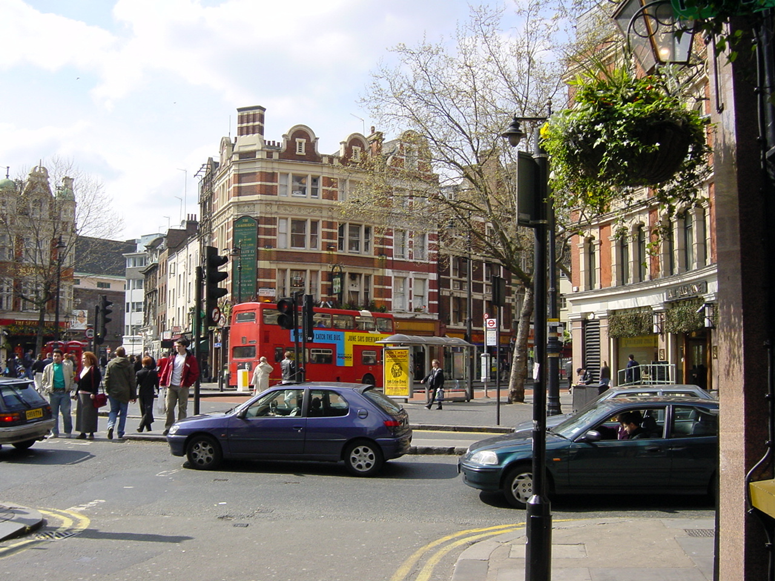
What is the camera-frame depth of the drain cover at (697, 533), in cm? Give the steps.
Edges: (685, 532), (714, 533)
Real size across the view ~ 29.0 cm
Size in the image = sqrt((714 - 685)**2 + (533 - 532)**2) = 29 px
Focal length ~ 720 px
Distance from the camera = focal length * real size / size in the image = 720 * 29.0 / 29 = 720.0 cm
